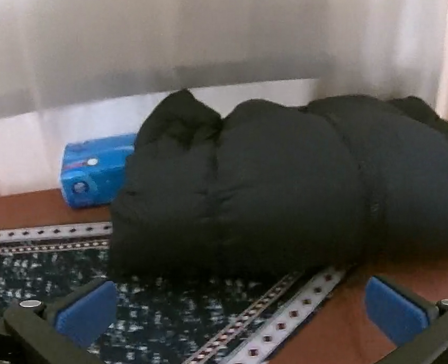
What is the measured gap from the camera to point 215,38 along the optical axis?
0.51m

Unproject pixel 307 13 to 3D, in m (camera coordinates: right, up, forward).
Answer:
(0.113, 0.234, 0.503)

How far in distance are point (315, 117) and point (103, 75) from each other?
293 millimetres

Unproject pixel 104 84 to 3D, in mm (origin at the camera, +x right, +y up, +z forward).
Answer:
(-167, 137, 525)

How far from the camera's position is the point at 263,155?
38.2 centimetres

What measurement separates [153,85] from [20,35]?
20.4 centimetres

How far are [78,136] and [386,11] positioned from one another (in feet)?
1.61

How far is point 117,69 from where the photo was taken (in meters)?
0.52

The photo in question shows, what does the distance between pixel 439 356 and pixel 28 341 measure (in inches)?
3.53

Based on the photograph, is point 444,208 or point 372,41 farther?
point 372,41

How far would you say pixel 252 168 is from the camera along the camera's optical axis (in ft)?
1.22

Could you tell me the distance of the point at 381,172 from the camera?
0.37 m

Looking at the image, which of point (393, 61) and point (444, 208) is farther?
point (393, 61)

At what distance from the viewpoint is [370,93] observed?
587mm

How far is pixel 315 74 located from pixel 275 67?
64mm

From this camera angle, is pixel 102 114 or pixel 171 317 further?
pixel 102 114

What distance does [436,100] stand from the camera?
59.8 centimetres

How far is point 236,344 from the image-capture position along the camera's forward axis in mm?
353

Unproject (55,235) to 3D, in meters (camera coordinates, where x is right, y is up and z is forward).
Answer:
(-0.213, -0.066, 0.464)

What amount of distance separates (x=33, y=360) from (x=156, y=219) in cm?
29.2

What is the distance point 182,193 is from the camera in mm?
371
